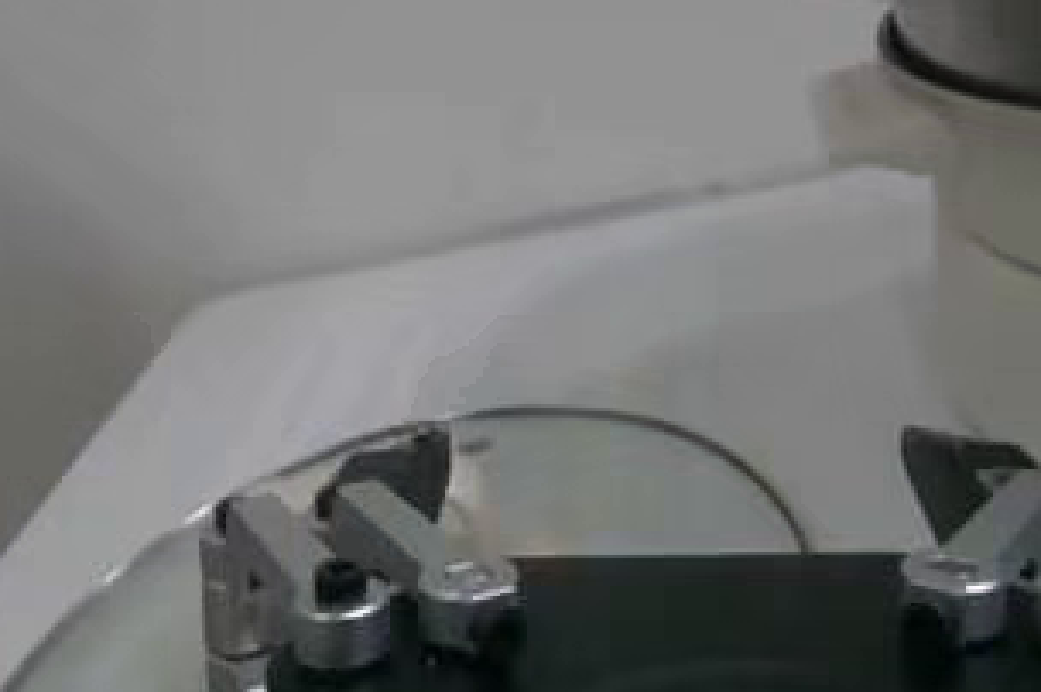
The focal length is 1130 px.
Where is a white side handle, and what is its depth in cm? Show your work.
Position in the image: (878, 125)
Opposite edges: (874, 161), (885, 69)
Size in pixels = sqrt((885 - 874)**2 + (161 - 69)**2) = 93 px
Real size ~ 3.2 cm
Depth = focal length * real size / size in pixels = 1130 * 3.2 / 93 = 38.9 cm
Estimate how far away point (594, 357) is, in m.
0.54
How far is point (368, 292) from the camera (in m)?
0.68
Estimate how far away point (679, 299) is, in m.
0.59
